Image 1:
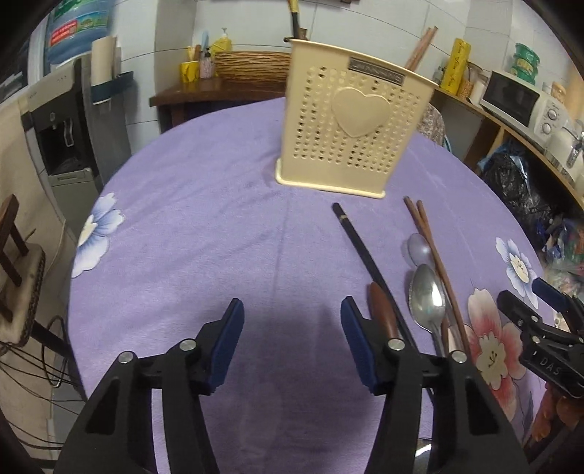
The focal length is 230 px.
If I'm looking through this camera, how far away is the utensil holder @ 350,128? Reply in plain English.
7.2 inches or so.
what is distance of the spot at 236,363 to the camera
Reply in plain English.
Roughly 4.7 inches.
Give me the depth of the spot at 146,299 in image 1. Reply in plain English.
The camera is 5.2 inches from the spot at 146,299 in image 1.
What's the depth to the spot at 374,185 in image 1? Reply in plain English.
Somewhere near 9.4 inches.
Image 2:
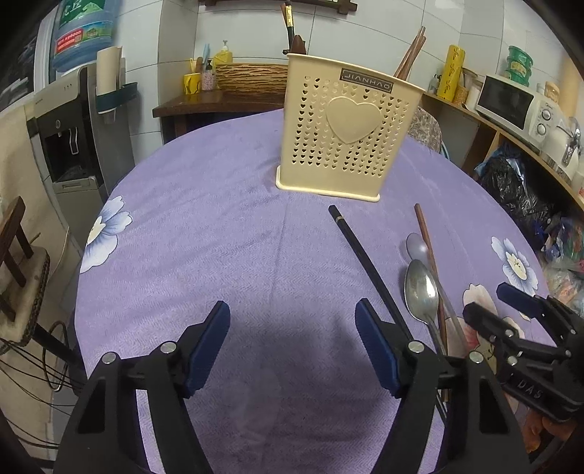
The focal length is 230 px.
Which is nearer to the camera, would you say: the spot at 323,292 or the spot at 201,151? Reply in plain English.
It's the spot at 323,292.
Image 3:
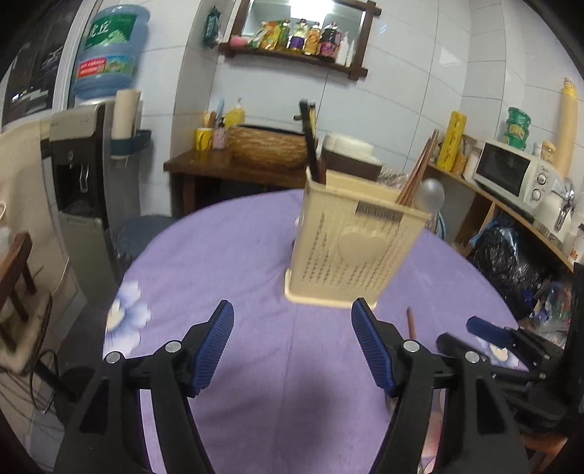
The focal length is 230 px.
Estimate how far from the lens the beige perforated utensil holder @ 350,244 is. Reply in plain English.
Depth: 9.1 inches.
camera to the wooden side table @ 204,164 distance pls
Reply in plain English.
Around 29.3 inches.
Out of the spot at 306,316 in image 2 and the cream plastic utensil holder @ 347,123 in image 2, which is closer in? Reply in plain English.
The spot at 306,316 in image 2 is nearer the lens.
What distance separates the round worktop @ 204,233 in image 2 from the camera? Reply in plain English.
I'd estimate 7.5 inches.
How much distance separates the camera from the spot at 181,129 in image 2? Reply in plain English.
27.1 inches from the camera.
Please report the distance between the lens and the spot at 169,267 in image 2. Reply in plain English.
The depth is 6.3 inches.
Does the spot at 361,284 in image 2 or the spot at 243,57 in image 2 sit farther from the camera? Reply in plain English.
the spot at 243,57 in image 2
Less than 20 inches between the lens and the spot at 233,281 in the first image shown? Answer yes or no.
Yes.
